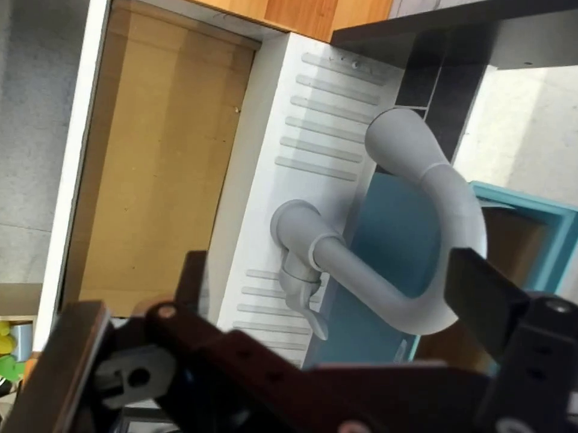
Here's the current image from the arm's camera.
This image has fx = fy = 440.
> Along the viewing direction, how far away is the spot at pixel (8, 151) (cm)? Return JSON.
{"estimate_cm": 79.9}
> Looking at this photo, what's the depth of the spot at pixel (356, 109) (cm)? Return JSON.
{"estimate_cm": 41.8}
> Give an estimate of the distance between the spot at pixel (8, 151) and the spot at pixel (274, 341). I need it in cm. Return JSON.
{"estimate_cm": 66.6}
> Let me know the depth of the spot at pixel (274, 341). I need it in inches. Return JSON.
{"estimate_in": 18.3}
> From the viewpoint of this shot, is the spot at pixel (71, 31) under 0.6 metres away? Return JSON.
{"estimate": false}
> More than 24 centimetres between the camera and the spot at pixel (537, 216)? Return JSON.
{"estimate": true}
